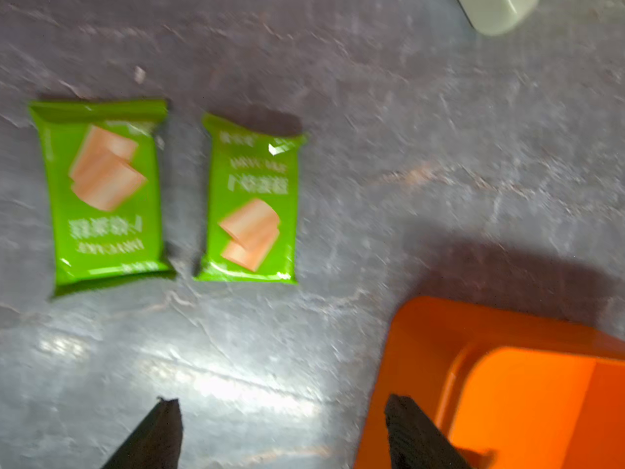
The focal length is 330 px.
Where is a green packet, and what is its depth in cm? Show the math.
Location: (253, 174)
Edge pixels: (208, 197), (297, 201)
Span in the image = sqrt((297 - 208)^2 + (201 - 197)^2) = 89 px
Physical span: about 4.3 cm
Depth = focal length * physical span / span in the image = 330 * 4.3 / 89 = 15.9 cm
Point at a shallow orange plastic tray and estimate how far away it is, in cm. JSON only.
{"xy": [575, 410], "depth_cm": 25.8}
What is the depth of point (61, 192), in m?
0.140
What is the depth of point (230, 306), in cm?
18.1
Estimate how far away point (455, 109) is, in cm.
19.7
